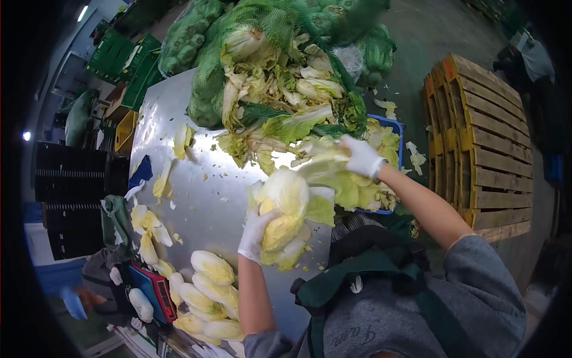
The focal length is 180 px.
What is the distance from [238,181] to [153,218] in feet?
1.71

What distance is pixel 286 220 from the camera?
1.267ft

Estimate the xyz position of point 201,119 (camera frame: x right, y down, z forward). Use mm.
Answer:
(-343, -220, 551)

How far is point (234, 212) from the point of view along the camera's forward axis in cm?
58.5

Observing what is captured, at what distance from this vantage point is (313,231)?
54.2 centimetres

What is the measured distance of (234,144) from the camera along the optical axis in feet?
1.74

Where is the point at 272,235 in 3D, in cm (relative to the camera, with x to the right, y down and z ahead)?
(-5.5, 10.9, 35.8)

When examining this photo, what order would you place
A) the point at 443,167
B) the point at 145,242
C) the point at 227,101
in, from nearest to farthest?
1. the point at 227,101
2. the point at 145,242
3. the point at 443,167

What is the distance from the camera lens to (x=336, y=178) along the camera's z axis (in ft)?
1.67

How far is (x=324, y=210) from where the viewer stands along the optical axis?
535mm

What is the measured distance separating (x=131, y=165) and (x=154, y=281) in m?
0.67

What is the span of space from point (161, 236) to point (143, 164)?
0.39 metres

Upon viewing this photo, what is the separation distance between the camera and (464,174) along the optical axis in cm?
72.5

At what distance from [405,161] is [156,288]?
1844mm

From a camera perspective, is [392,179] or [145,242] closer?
[392,179]

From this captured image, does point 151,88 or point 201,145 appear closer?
point 201,145

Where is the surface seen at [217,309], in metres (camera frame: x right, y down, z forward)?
(-0.325, 0.508, 0.546)

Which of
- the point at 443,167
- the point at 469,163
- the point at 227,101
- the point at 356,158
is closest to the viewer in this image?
the point at 356,158

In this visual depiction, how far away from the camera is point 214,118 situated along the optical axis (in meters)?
0.55

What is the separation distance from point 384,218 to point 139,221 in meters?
1.65

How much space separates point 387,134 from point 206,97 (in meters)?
1.02

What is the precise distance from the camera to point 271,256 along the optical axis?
538 millimetres

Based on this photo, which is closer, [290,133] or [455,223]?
[455,223]
